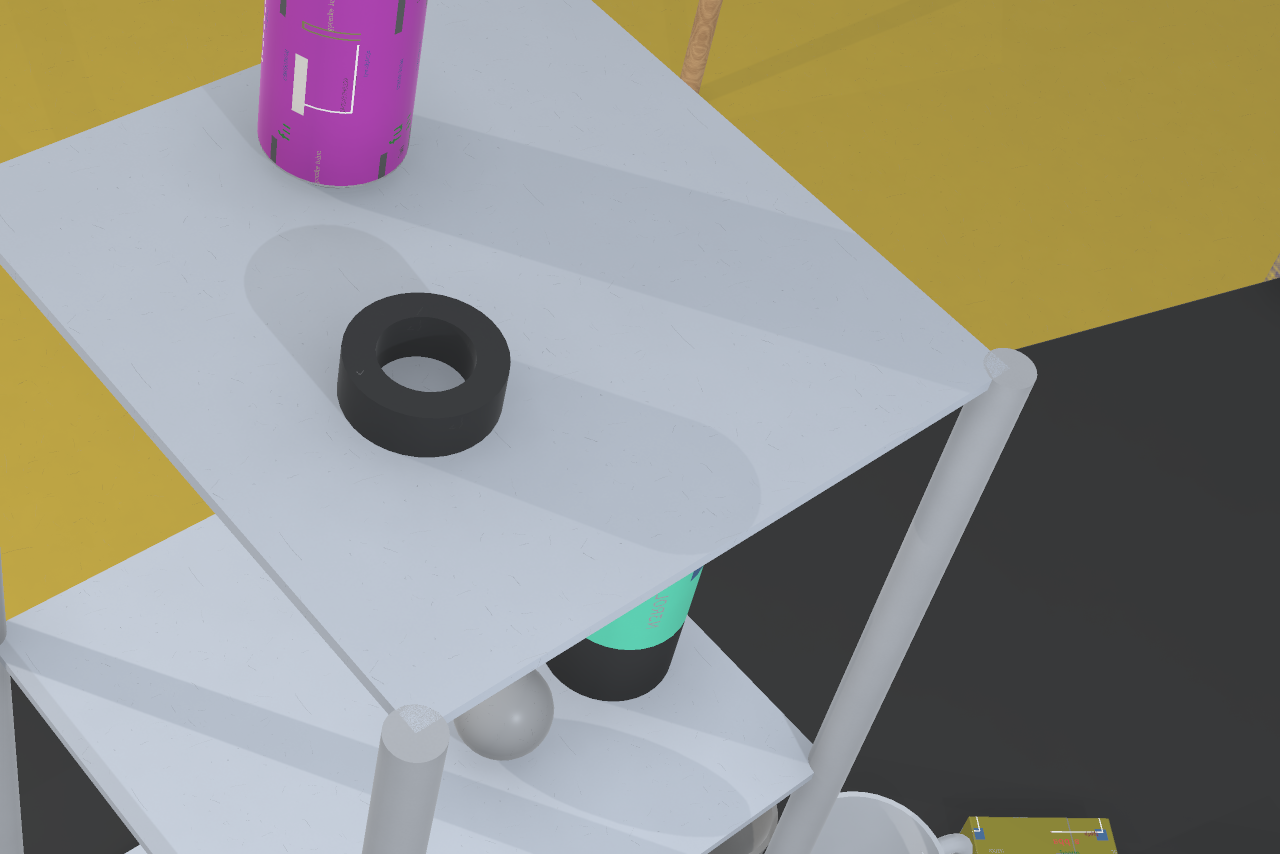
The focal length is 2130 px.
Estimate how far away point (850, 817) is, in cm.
113.8
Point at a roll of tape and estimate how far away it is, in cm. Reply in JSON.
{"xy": [412, 410], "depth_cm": 65.6}
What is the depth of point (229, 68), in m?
2.602
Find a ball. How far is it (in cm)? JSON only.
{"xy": [509, 720], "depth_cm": 87.6}
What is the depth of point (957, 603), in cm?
134.9
